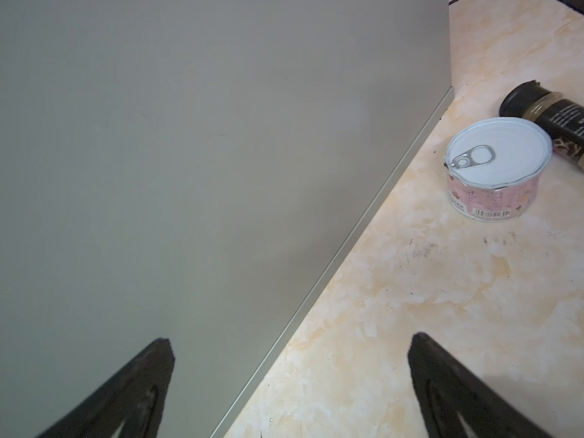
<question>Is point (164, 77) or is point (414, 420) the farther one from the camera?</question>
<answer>point (414, 420)</answer>
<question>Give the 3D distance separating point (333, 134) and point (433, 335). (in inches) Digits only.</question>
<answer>7.9</answer>
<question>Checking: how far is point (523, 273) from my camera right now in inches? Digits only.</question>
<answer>8.8</answer>
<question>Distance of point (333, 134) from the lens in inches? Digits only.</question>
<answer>8.7</answer>
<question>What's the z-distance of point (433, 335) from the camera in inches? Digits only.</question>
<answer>9.4</answer>
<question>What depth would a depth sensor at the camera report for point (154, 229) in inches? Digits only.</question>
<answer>6.0</answer>
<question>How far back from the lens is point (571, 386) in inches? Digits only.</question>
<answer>7.3</answer>
